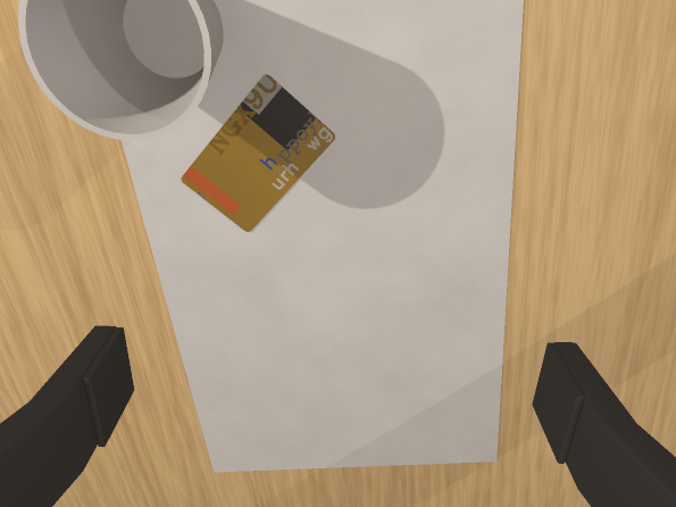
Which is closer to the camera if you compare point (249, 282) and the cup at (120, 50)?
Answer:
cup at (120, 50)
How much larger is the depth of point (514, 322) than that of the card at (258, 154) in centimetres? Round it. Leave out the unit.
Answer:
5
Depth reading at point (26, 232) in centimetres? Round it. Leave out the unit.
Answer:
35
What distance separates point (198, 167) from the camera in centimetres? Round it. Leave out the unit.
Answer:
33
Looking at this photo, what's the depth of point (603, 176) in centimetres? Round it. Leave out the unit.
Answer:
32
